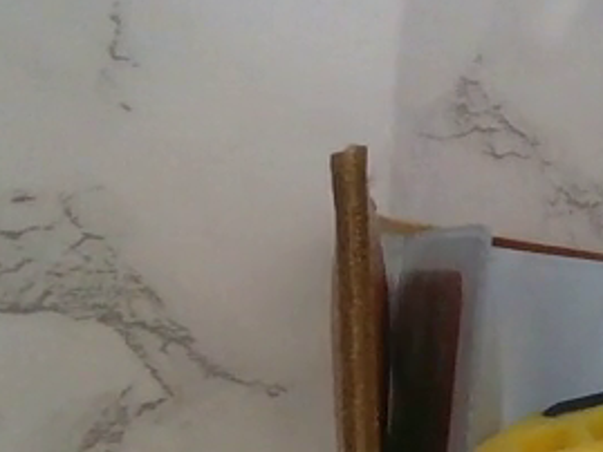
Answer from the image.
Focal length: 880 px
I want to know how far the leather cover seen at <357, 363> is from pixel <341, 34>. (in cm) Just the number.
8.2
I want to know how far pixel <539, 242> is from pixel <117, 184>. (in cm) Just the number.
9.7
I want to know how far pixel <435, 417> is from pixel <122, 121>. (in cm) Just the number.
6.1
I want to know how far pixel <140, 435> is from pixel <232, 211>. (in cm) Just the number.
3.6
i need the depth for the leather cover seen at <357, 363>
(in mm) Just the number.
81
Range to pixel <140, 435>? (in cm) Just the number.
12.7
